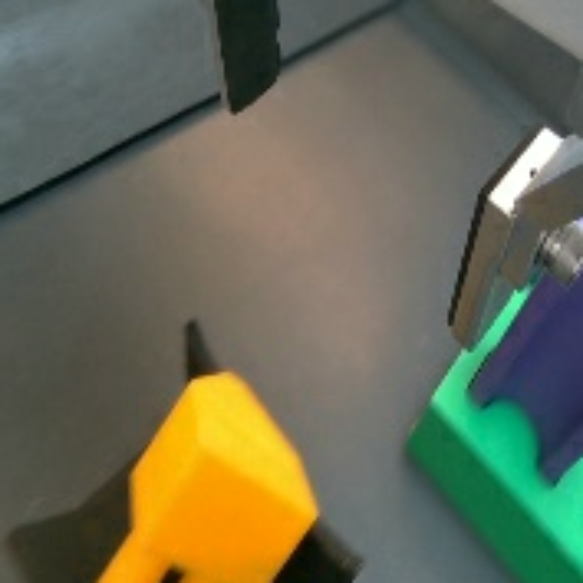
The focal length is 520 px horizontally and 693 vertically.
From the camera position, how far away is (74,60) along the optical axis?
1.244ft

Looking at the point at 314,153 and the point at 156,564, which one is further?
the point at 314,153

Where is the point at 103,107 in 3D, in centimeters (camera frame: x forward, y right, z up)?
(39.2, -14.0, 10.4)

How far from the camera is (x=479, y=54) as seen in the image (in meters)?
0.537

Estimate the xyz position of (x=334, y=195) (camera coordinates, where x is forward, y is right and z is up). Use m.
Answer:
(0.420, 0.035, 0.059)

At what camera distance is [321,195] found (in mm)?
418

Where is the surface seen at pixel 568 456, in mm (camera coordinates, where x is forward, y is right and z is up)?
(256, 143, -64)

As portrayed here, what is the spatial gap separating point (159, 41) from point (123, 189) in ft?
0.321

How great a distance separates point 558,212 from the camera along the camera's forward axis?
0.101 metres

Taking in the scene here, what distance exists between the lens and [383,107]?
0.481 meters

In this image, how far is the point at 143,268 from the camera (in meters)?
0.361

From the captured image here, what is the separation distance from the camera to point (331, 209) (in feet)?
1.353

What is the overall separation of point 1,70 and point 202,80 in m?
0.146

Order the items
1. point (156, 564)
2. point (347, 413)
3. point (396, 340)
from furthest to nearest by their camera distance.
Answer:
1. point (396, 340)
2. point (347, 413)
3. point (156, 564)

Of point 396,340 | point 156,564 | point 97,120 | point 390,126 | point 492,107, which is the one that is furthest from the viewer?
point 492,107

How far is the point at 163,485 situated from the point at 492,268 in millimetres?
136

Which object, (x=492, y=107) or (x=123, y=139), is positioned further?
(x=492, y=107)

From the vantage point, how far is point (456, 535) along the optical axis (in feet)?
1.008

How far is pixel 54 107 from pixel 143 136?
0.067 m

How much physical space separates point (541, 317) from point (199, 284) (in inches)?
8.76

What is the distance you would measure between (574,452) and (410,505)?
0.328ft

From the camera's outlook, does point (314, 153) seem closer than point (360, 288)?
No

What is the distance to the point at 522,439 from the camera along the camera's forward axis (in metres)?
0.285
